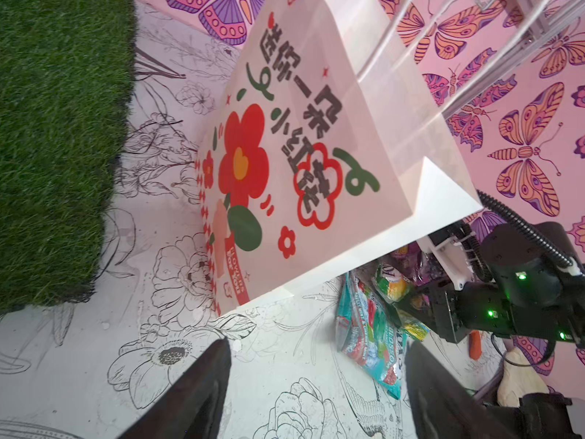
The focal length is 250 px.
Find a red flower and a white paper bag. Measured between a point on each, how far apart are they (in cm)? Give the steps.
Red flower: pixel (244, 171), depth ~ 22.7 cm
White paper bag: pixel (329, 179), depth ~ 14.7 cm
Offset across the image ~ 7.7 cm
Depth offset = 22.7 - 14.7 = 8.0 cm
Distance = sqrt(offset across the image**2 + depth offset**2) = sqrt(7.7**2 + 8.0**2) = 11.1 cm
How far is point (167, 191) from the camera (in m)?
0.311
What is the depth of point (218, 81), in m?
0.435
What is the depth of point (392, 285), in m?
0.410
